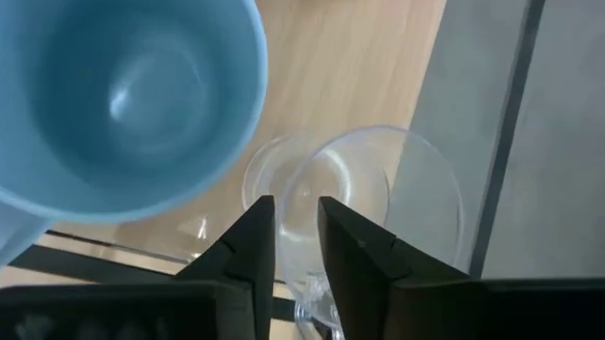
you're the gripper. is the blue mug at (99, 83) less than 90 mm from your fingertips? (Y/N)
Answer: N
